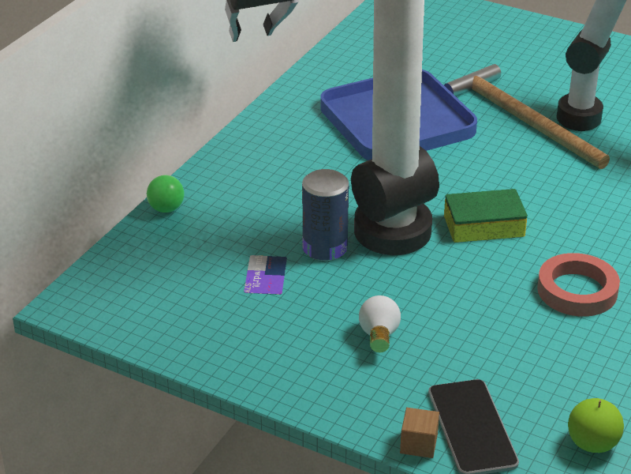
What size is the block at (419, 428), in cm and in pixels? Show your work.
Physical span ≈ 5.7 cm
Opposite edges: (416, 455), (422, 409)
Span in the image = sqrt((422 - 416)^2 + (455 - 409)^2) = 46 px
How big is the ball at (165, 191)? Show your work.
Physical span ≈ 5.4 cm
Opposite edges: (165, 175), (165, 212)
Span in the image = 212 - 175 = 37 px
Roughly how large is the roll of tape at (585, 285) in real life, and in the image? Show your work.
Physical span ≈ 11.0 cm
Opposite edges: (538, 279), (617, 290)
Span in the image = sqrt((617 - 538)^2 + (290 - 279)^2) = 80 px
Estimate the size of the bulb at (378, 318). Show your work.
Physical span ≈ 6.0 cm
Opposite edges: (369, 337), (388, 298)
Span in the image = sqrt((388 - 369)^2 + (337 - 298)^2) = 43 px
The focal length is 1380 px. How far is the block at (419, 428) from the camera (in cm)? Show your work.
Distance = focal length * physical span / span in the image = 1380 * 5.7 / 46 = 171.0 cm
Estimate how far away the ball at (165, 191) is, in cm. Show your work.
Distance = focal length * physical span / span in the image = 1380 * 5.4 / 37 = 201.4 cm
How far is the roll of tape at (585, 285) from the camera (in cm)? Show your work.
Distance = focal length * physical span / span in the image = 1380 * 11.0 / 80 = 189.8 cm
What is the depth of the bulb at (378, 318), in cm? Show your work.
Distance = focal length * physical span / span in the image = 1380 * 6.0 / 43 = 192.6 cm
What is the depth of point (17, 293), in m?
1.994
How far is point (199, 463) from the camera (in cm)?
274.1
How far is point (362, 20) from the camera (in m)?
2.581
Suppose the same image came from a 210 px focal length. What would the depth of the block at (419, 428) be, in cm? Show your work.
Distance = focal length * physical span / span in the image = 210 * 5.7 / 46 = 26.0 cm
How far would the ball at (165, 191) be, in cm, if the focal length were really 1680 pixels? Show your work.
Distance = focal length * physical span / span in the image = 1680 * 5.4 / 37 = 245.2 cm
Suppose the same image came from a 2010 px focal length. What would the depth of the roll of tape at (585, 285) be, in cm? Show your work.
Distance = focal length * physical span / span in the image = 2010 * 11.0 / 80 = 276.4 cm
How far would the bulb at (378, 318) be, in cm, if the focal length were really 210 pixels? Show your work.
Distance = focal length * physical span / span in the image = 210 * 6.0 / 43 = 29.3 cm
